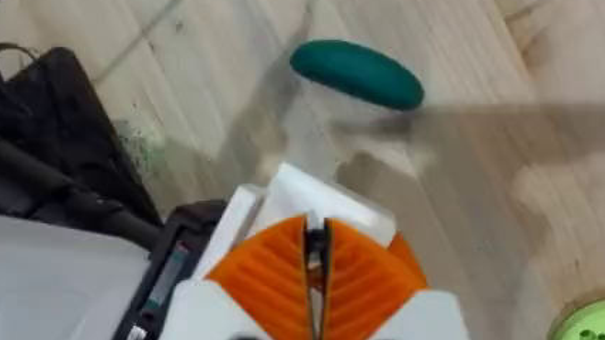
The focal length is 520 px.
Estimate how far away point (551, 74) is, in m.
0.331
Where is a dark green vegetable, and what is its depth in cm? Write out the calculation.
Pixel: (344, 66)
Opposite edges: (296, 51), (424, 93)
Span in pixels = √((424 - 296)² + (93 - 51)²) = 135 px
Physical span ≈ 8.8 cm
Depth = focal length · physical span / span in pixels = 520 · 8.8 / 135 = 33.9 cm
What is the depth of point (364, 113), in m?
0.363
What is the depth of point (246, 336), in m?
0.122
